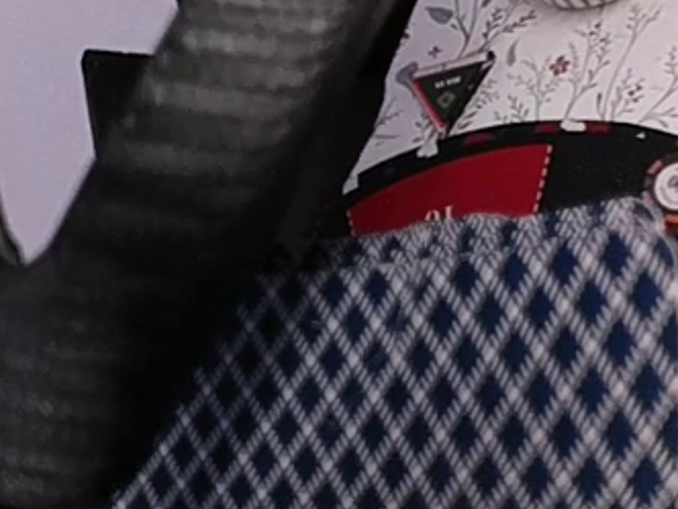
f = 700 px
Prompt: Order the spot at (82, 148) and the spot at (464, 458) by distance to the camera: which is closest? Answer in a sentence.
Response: Of the spot at (82, 148) and the spot at (464, 458), the shallower in depth is the spot at (464, 458).

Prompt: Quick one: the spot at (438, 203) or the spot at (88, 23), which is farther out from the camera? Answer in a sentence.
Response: In this photo, of the spot at (88, 23) and the spot at (438, 203), the more distant one is the spot at (88, 23).

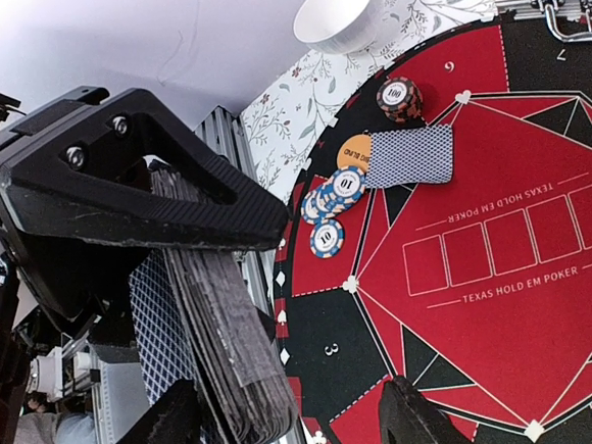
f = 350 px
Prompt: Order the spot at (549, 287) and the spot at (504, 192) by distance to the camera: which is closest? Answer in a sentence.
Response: Of the spot at (549, 287) and the spot at (504, 192), the shallower in depth is the spot at (549, 287).

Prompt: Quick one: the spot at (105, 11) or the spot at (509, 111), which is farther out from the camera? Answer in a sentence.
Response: In this photo, of the spot at (509, 111) and the spot at (105, 11), the more distant one is the spot at (105, 11).

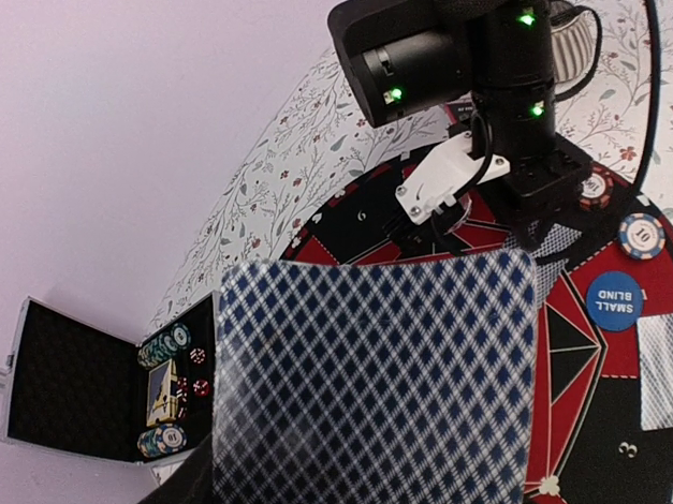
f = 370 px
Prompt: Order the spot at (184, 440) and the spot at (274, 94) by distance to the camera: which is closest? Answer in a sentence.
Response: Of the spot at (184, 440) and the spot at (274, 94), the shallower in depth is the spot at (184, 440).

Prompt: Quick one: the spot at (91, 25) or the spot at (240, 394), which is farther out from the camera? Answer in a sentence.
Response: In this photo, of the spot at (240, 394) and the spot at (91, 25), the more distant one is the spot at (91, 25).

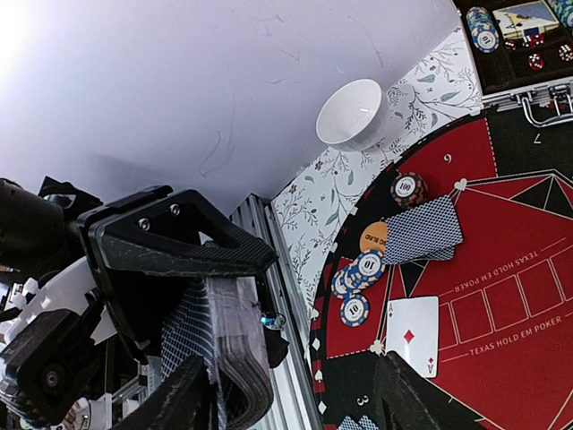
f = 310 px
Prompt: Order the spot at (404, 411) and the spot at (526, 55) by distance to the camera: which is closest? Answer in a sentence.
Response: Of the spot at (404, 411) and the spot at (526, 55), the shallower in depth is the spot at (404, 411).

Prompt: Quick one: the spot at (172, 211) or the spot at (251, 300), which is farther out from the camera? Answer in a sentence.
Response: In this photo, of the spot at (251, 300) and the spot at (172, 211), the more distant one is the spot at (172, 211).

